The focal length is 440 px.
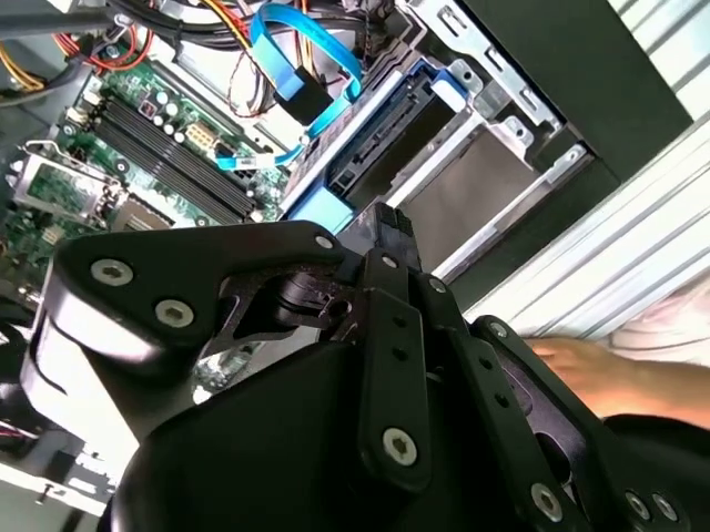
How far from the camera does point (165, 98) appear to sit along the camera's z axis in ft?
1.033

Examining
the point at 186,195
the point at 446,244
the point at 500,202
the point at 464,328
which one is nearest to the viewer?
the point at 464,328

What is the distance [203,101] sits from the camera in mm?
329

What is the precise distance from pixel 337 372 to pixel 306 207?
5.64 inches

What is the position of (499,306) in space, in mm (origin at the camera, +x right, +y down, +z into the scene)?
(148, 43, 444)

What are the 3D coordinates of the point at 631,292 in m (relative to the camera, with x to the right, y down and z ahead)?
(0.279, 0.028, 0.435)

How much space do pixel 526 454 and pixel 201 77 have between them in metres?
0.334

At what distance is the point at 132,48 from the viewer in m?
0.291

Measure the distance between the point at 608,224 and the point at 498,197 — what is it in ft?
0.682

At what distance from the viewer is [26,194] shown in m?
0.337

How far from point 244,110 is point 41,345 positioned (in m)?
0.289

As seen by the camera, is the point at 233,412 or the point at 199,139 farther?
the point at 199,139

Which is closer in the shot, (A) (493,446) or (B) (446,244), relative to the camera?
(A) (493,446)

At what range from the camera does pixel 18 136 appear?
0.311 meters

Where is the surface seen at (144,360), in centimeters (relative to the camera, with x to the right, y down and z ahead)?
(-3.2, 1.5, 6.8)

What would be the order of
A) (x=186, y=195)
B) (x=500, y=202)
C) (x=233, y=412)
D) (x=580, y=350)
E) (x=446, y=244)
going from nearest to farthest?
(x=233, y=412), (x=500, y=202), (x=446, y=244), (x=186, y=195), (x=580, y=350)

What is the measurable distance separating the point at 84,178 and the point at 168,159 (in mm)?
72

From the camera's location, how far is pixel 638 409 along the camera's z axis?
0.450 metres

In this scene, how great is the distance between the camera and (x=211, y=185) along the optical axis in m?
0.350

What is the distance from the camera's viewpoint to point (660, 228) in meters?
0.400

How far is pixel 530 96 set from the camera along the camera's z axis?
0.590 ft

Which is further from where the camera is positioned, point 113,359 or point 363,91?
point 363,91

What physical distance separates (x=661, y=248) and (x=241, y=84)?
15.85 inches
